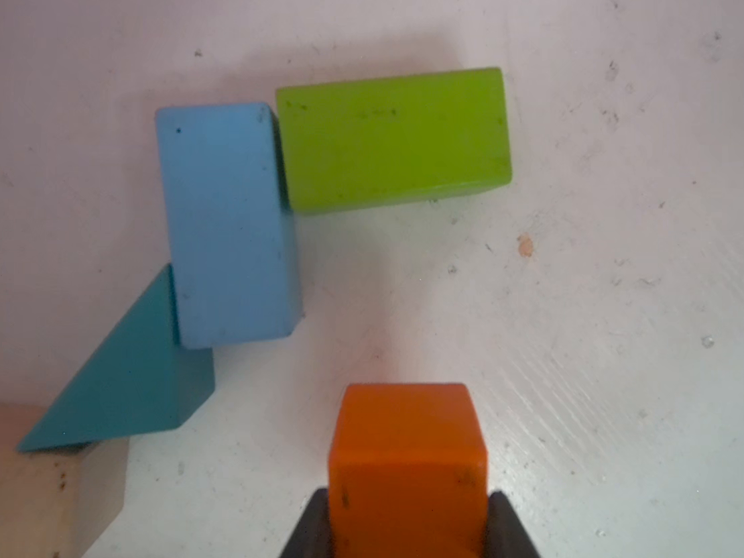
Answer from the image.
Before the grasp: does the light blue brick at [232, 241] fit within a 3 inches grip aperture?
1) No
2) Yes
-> 2
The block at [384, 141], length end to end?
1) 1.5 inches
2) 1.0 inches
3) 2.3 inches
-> 3
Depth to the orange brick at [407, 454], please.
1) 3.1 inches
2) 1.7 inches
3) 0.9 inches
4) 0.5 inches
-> 1
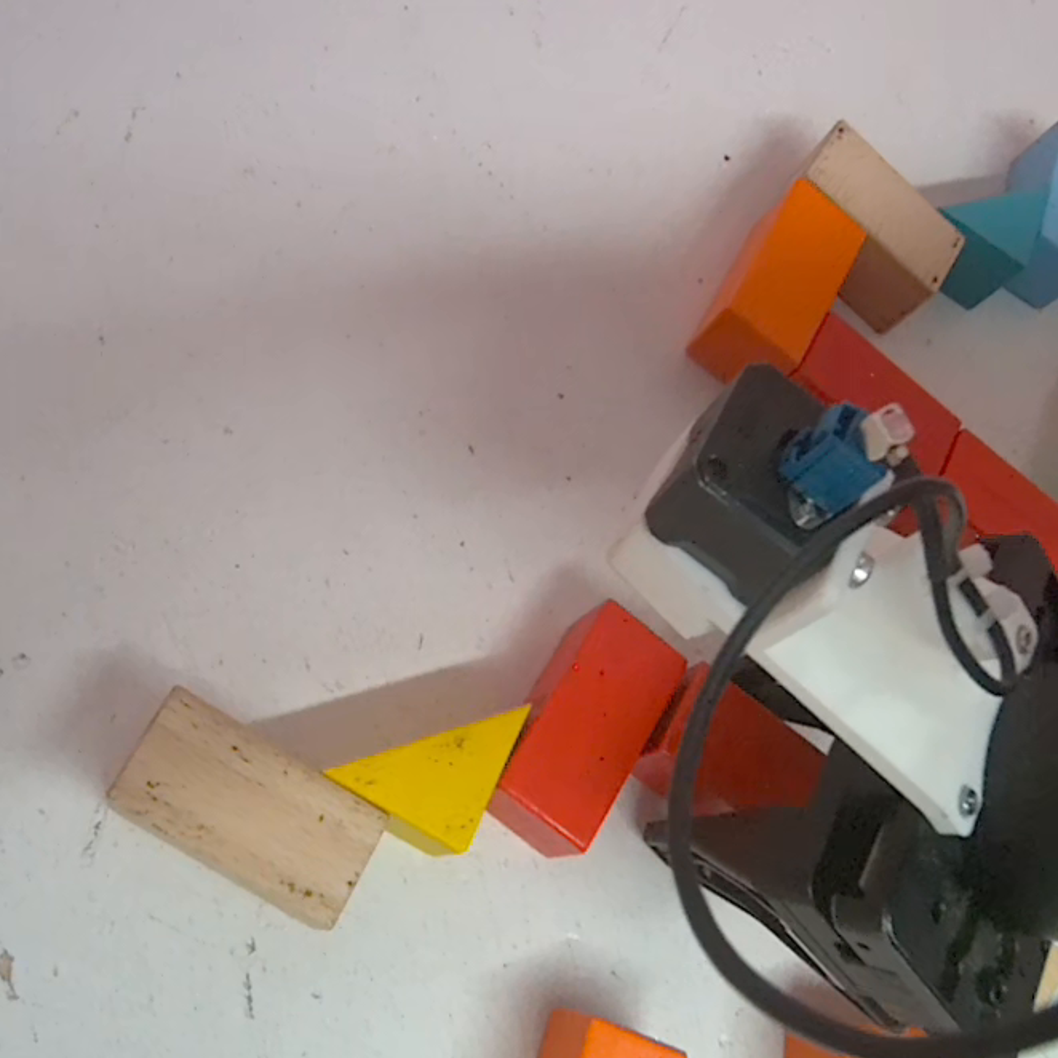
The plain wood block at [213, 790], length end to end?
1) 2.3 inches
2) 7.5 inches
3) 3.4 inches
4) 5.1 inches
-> 1
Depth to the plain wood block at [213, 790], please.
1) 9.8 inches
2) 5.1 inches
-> 1
